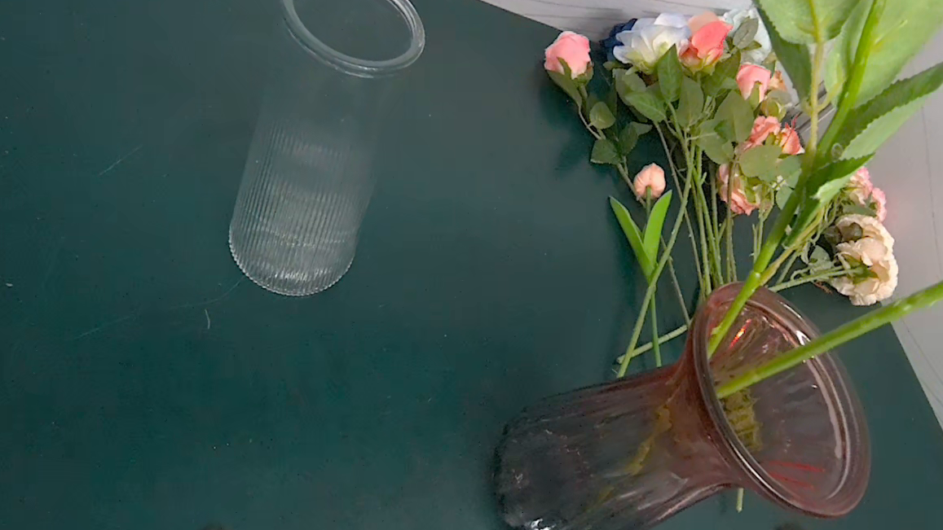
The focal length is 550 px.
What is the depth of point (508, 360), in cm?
43.7
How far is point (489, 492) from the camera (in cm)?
37.9
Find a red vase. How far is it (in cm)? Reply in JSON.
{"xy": [614, 453], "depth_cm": 28.7}
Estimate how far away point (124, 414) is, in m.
0.309
